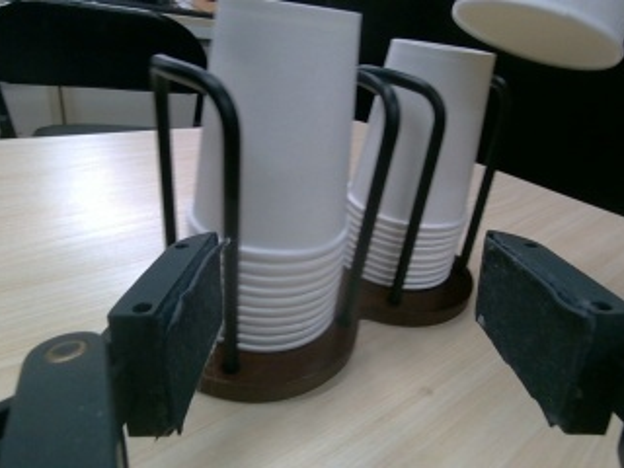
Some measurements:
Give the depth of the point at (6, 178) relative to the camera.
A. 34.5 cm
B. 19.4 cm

A

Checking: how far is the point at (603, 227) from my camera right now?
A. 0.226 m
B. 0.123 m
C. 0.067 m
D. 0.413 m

D

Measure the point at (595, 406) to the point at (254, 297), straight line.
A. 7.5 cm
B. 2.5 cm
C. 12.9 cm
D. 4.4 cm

C

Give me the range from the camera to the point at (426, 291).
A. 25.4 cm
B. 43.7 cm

A

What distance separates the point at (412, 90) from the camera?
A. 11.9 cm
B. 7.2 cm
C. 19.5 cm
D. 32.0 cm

C

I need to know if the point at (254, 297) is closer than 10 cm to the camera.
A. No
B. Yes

A

